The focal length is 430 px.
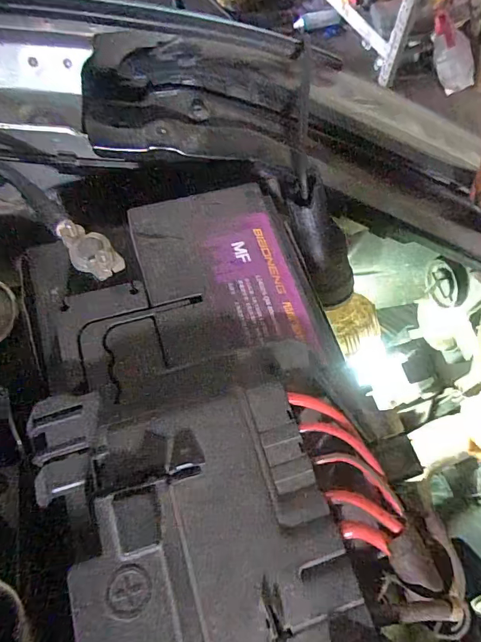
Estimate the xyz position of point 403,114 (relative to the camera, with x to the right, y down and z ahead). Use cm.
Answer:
(13.8, -17.5, 36.6)

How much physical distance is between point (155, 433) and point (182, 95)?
287 millimetres

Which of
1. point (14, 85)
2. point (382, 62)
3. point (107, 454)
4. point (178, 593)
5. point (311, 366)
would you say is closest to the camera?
point (178, 593)

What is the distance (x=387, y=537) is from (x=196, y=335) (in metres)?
0.133

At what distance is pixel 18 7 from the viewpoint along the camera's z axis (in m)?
0.304

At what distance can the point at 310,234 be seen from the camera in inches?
12.17

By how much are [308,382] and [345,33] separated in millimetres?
1912

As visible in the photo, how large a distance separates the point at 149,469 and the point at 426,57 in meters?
1.985

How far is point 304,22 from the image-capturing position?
1751mm

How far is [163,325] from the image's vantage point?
244mm

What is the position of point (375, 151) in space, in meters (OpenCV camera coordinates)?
(0.106, -0.133, 0.339)

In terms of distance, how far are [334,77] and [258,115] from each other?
0.259 feet

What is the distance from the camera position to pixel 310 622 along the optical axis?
0.555 ft

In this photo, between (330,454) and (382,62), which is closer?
(330,454)

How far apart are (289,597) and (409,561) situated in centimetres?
5.4

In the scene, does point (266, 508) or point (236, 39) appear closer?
point (266, 508)

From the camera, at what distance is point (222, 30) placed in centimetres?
33.9

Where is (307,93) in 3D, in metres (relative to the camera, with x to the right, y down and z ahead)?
(0.055, -0.186, 0.353)

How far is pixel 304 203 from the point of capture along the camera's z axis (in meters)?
0.304

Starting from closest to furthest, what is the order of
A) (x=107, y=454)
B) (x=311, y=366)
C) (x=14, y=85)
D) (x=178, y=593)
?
(x=178, y=593), (x=107, y=454), (x=311, y=366), (x=14, y=85)

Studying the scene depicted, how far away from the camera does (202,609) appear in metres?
0.169

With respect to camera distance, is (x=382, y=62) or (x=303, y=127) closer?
(x=303, y=127)

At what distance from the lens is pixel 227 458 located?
0.194 metres
